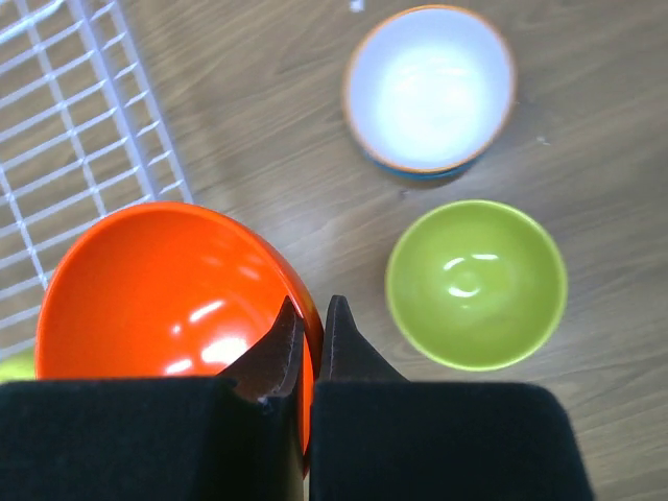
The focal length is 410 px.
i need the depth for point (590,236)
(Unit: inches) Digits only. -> 12.8
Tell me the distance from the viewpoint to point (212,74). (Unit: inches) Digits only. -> 14.6
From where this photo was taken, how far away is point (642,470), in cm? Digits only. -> 33.1
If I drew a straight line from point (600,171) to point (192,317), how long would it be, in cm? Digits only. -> 31.9
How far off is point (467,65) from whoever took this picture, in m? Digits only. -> 0.277
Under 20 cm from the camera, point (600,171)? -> No
